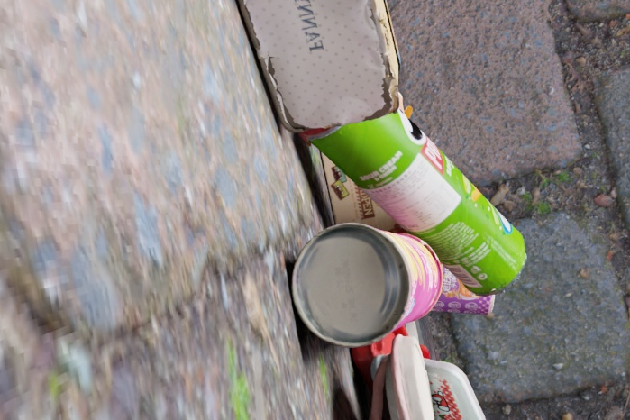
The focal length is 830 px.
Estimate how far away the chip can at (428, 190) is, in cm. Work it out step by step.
Edges: (351, 122), (517, 276)
Physical size across the view ≈ 18.5 cm
Apparent size = √((517 − 351)² + (276 − 122)²) = 226 px
Distance from the camera = focal length × physical size ÷ apparent size = 830 × 18.5 ÷ 226 = 67.9 cm
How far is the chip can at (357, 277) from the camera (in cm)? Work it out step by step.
Edges: (290, 284), (442, 284)
Physical size across the view ≈ 10.3 cm
Apparent size = 442 − 290 = 152 px
Distance from the camera = focal length × physical size ÷ apparent size = 830 × 10.3 ÷ 152 = 56.2 cm
